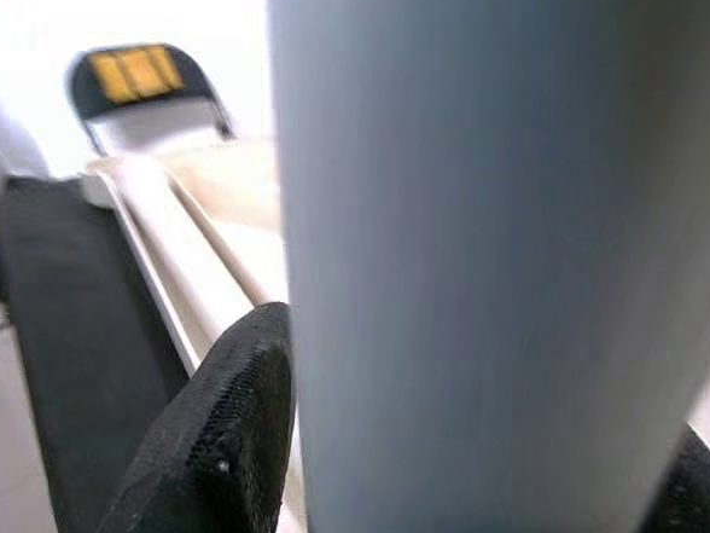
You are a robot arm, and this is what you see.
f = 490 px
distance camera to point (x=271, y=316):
8.7 centimeters.
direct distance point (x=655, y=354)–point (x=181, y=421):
5.7 centimeters.
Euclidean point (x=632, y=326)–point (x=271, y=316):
5.7 centimeters.
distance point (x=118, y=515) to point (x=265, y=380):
2.4 centimeters.
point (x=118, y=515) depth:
5.6 centimeters.
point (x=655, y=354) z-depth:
5.4 centimeters.
